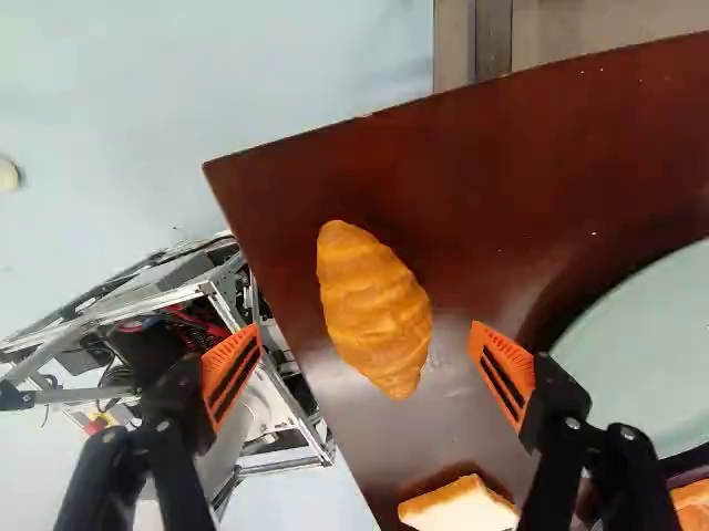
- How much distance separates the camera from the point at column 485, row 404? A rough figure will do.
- 0.25 meters.
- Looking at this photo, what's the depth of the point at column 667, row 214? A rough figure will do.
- 0.17 meters.
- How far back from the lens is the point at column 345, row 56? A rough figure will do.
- 0.73 meters.
